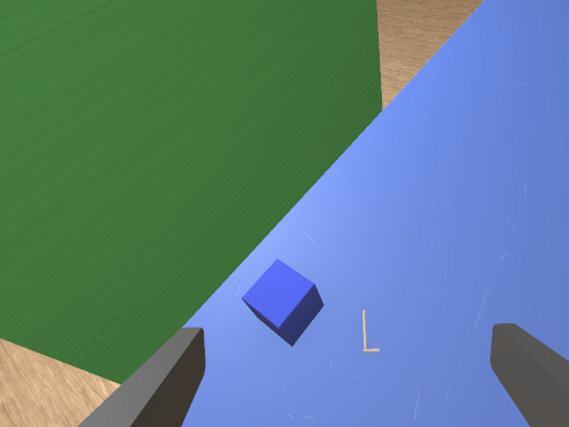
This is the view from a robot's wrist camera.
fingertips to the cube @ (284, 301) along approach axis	185mm
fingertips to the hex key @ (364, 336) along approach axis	191mm
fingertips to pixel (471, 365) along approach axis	160mm
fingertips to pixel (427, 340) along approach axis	181mm
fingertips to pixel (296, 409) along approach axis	158mm
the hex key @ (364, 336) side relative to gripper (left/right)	right
